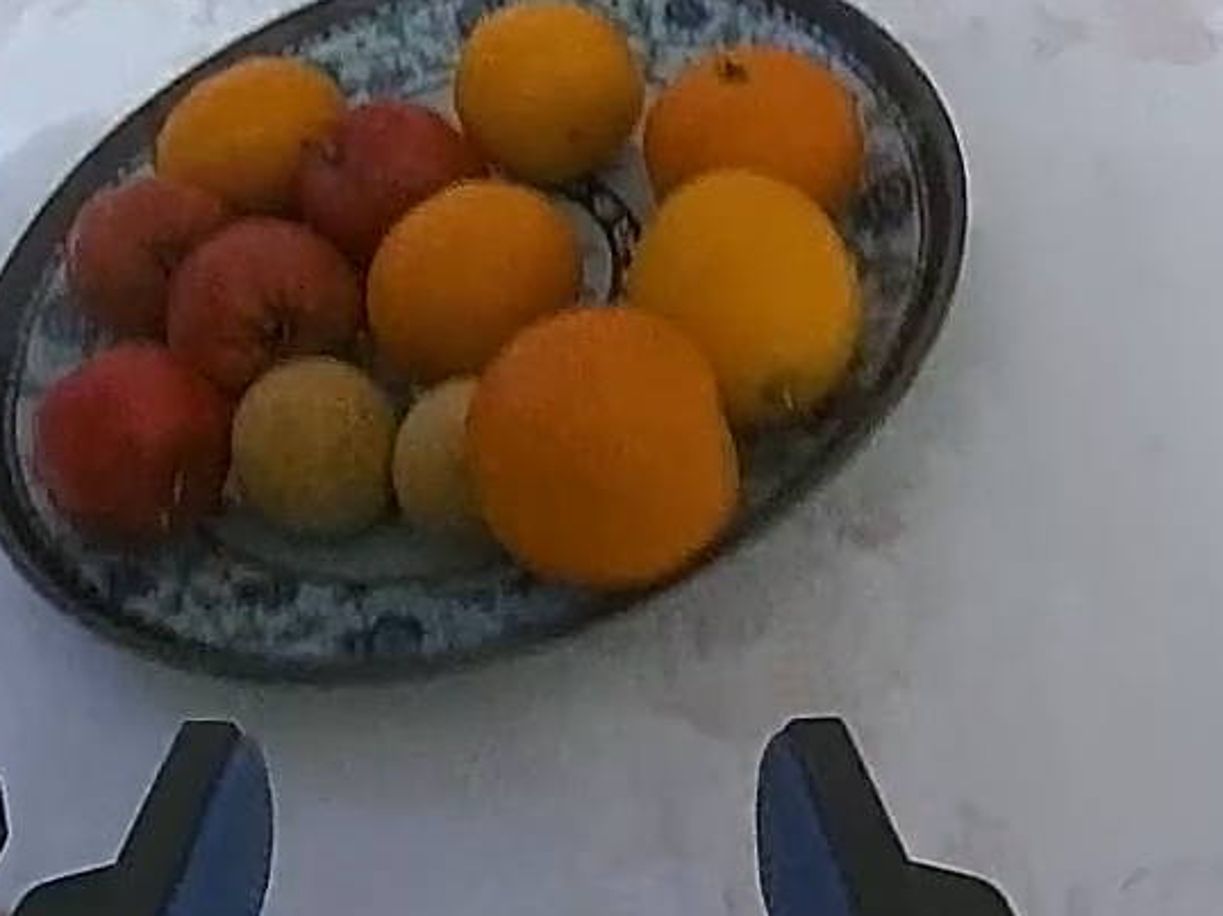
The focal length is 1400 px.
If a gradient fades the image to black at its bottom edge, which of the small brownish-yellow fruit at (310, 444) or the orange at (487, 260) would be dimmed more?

The small brownish-yellow fruit.

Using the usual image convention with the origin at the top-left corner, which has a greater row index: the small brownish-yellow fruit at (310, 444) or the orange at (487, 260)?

The small brownish-yellow fruit.

